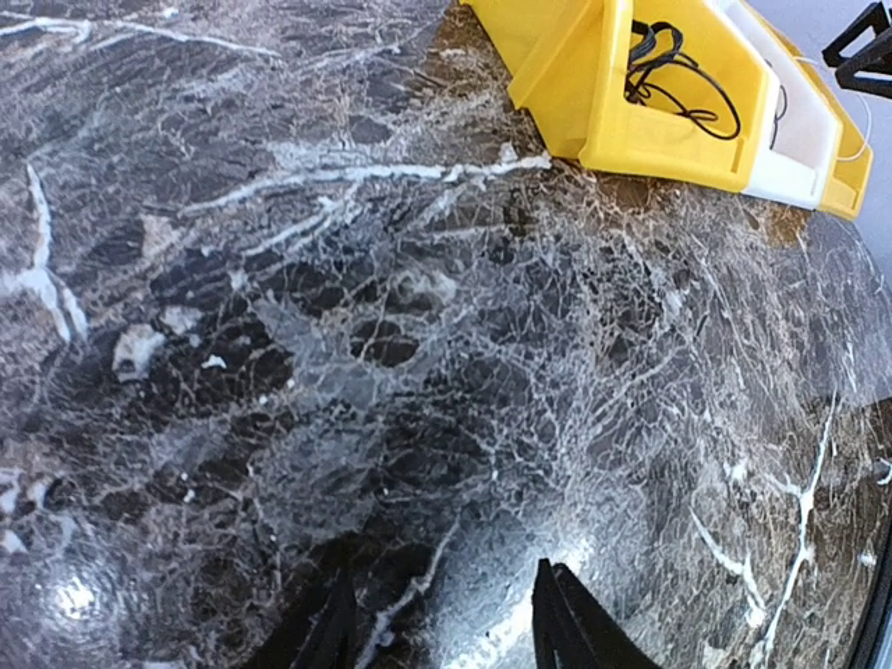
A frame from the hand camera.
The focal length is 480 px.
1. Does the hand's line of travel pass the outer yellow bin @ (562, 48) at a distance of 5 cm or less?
no
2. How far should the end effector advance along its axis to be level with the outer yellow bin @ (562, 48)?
13.1 cm
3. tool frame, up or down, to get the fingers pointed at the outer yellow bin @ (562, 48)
up
